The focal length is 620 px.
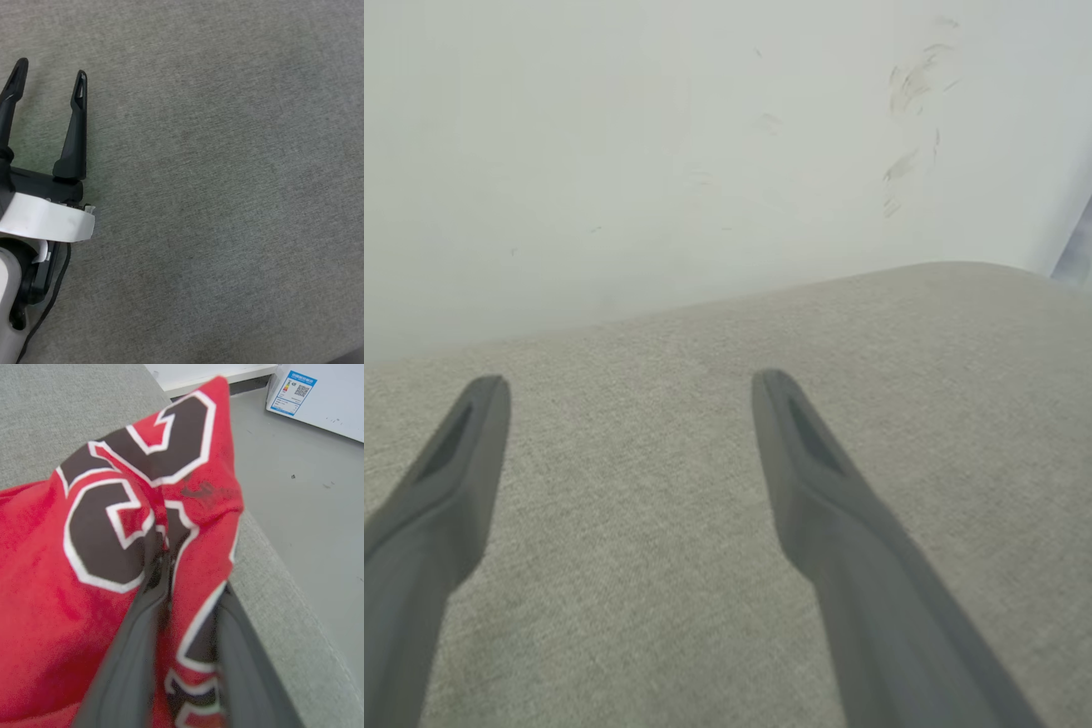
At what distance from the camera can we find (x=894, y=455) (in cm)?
24.9

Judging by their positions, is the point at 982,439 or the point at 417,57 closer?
the point at 982,439

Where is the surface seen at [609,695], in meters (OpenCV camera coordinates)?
(-0.028, 0.078, 0.144)

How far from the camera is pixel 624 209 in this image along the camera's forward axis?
0.503 meters

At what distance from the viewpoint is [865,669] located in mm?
67

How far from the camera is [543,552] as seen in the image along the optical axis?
17.6cm

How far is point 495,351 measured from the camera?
0.913 feet

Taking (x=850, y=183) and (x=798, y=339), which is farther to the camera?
(x=850, y=183)

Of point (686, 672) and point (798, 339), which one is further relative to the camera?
point (798, 339)

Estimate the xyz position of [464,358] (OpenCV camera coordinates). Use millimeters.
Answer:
(-120, -3, 270)

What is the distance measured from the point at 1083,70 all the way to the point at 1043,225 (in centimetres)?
21.5

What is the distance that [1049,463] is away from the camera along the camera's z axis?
0.264 m

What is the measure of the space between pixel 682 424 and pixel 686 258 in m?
0.352

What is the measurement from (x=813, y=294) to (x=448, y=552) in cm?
34.9

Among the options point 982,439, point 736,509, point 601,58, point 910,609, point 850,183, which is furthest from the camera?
point 850,183

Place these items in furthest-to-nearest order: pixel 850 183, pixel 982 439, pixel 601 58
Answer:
1. pixel 850 183
2. pixel 601 58
3. pixel 982 439

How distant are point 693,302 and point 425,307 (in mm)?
254

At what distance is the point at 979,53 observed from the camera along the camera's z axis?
2.190ft

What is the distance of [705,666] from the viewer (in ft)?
0.513

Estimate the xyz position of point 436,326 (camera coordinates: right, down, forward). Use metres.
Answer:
(-0.223, -0.029, 0.452)

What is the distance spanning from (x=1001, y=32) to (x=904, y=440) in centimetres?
60.5

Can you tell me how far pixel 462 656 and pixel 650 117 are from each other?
1.386ft

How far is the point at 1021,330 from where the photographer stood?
0.393 meters
